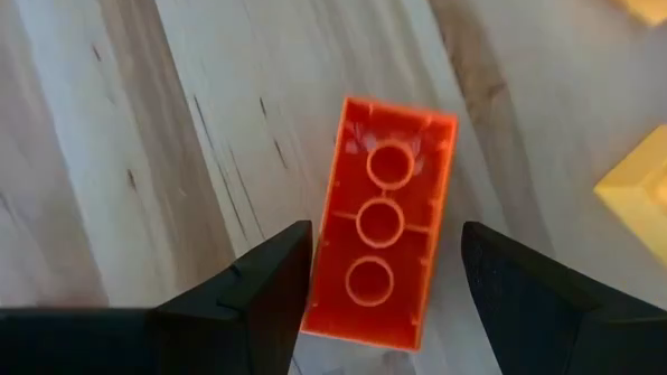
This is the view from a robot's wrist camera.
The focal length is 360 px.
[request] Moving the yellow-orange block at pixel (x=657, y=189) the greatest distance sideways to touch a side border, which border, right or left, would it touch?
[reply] left
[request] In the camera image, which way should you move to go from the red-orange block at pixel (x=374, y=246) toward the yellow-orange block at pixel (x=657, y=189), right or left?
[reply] right
